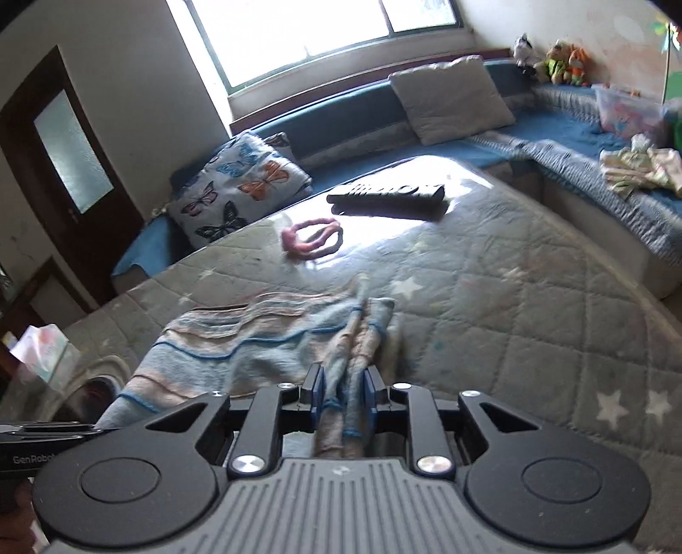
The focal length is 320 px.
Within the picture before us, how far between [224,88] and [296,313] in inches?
100.31

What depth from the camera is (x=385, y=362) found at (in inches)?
6.72

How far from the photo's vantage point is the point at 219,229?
132.5cm

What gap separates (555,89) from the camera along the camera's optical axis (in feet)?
3.931

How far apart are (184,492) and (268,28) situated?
2768mm

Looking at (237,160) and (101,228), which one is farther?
(101,228)

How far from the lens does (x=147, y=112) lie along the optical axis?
1400mm

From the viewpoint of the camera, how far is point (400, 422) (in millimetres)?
91

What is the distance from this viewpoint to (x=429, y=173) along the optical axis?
40.9 cm

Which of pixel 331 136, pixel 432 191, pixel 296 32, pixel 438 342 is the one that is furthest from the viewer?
pixel 296 32

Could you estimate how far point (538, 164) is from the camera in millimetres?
1059

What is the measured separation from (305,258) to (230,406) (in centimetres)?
27.1

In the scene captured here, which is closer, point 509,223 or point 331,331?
point 331,331

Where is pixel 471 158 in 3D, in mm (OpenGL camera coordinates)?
(571, 598, -1211)

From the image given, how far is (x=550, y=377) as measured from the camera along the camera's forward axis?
15.3 centimetres

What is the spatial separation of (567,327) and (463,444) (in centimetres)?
15.4

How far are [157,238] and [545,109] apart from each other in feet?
7.475

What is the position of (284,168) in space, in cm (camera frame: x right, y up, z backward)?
(-26.2, 59.1, -138.0)

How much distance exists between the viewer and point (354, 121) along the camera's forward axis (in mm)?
1541

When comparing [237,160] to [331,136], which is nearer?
[237,160]

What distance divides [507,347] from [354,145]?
165.4 centimetres

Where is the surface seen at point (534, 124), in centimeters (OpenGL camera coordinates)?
(105.0, 92.7, -129.2)

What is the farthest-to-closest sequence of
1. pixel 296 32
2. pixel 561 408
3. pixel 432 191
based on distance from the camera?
pixel 296 32, pixel 432 191, pixel 561 408
